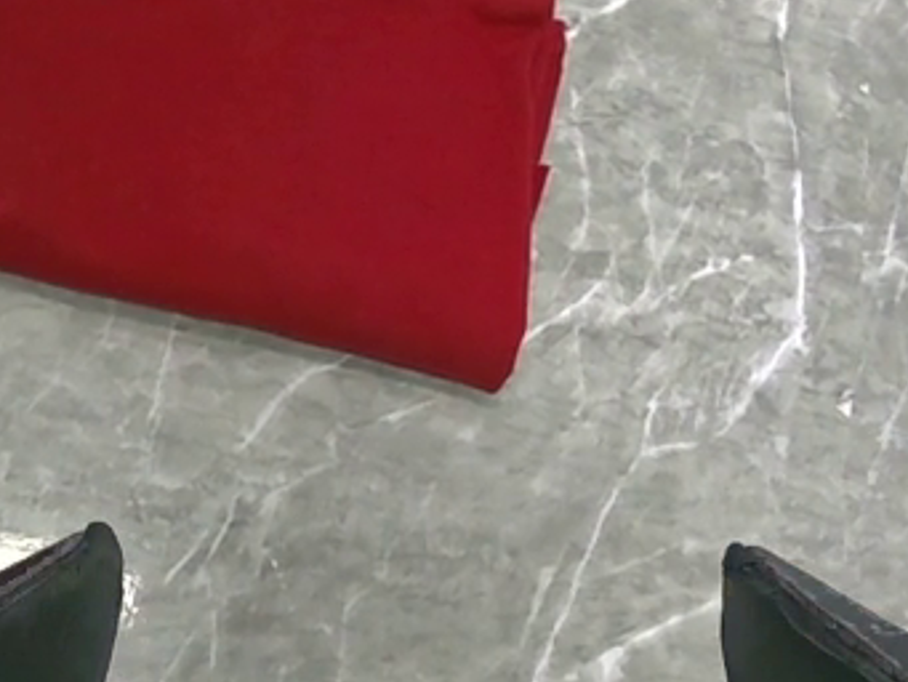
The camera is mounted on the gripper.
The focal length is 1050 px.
Compared with the jaws, the red cloth near <177, 78> is off to the left.
Ignoring sideways offset, the red cloth near <177, 78> is ahead of the fingertips along the tool axis by 27 centimetres.
